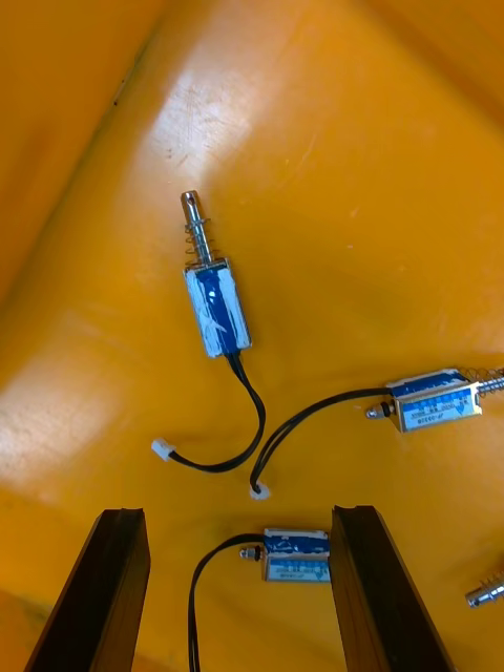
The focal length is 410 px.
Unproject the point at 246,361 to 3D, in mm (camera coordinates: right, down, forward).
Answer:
(2, 13, 155)

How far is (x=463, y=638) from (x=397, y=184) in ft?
0.703

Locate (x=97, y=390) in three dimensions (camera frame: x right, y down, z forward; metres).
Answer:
(-0.055, 0.024, 0.157)

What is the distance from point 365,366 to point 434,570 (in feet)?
0.353

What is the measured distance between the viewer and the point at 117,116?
13.1 centimetres

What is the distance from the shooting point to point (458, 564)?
0.604 feet

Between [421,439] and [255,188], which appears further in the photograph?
[421,439]

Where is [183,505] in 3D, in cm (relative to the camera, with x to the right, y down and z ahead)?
(-2.5, 7.6, 17.3)

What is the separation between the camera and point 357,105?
0.131 m

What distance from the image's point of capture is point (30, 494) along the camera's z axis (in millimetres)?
170

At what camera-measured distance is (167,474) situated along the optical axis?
0.552 ft

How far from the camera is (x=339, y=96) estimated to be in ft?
0.428

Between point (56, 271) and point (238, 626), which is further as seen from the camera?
point (238, 626)

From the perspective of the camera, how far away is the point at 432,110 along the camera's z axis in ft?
0.434

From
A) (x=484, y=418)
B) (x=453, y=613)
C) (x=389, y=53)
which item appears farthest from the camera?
(x=453, y=613)

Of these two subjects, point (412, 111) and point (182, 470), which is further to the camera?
point (182, 470)

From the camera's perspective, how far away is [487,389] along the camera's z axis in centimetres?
15.0

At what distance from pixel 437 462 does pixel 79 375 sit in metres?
0.147

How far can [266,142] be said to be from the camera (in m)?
0.134

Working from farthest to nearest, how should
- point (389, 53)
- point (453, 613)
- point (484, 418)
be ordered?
point (453, 613) > point (484, 418) > point (389, 53)

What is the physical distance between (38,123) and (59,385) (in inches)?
3.60

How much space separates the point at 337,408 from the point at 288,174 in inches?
3.50

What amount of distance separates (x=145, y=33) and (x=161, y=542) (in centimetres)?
19.1
